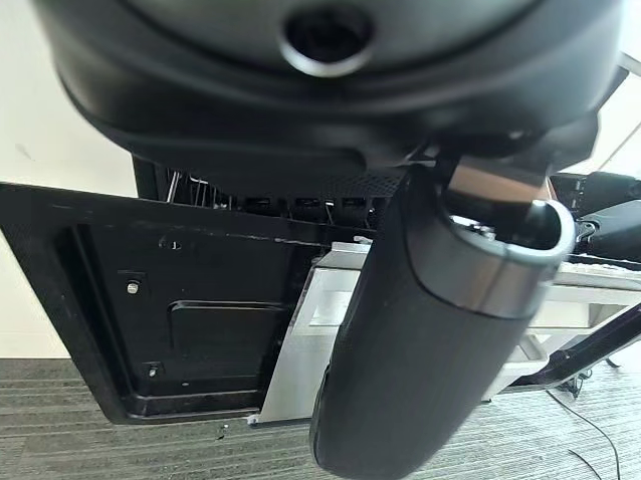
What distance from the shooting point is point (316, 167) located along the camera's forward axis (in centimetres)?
6.5

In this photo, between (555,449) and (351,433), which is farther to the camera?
(555,449)

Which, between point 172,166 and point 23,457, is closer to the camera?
point 172,166

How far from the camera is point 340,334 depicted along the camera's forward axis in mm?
93

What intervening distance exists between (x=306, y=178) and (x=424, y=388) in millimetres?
61

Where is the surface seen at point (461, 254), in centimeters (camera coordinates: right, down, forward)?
(2.8, 0.3, 5.9)

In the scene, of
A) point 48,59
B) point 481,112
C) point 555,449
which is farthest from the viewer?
point 555,449

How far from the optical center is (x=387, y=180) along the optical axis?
0.258 feet

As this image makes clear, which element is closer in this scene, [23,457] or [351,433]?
[351,433]

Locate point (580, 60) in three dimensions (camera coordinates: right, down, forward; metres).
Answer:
(0.037, -0.026, 0.043)

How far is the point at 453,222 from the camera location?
0.197ft

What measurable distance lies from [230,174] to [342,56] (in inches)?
1.41

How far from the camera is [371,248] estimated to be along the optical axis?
0.08 m

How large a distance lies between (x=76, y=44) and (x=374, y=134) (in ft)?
0.15

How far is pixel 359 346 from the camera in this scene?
0.08 m

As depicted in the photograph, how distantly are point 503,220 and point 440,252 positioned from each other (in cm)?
1.7

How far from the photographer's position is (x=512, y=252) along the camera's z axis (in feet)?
0.19

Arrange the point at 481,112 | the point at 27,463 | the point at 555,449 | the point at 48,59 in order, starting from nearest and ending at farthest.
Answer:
the point at 481,112
the point at 48,59
the point at 27,463
the point at 555,449

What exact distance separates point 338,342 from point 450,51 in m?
0.08

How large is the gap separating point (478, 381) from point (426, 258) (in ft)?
0.13

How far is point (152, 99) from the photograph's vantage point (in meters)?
0.05

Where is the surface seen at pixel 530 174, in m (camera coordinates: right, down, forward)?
(0.042, -0.013, 0.059)

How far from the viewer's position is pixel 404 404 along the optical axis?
0.08 metres
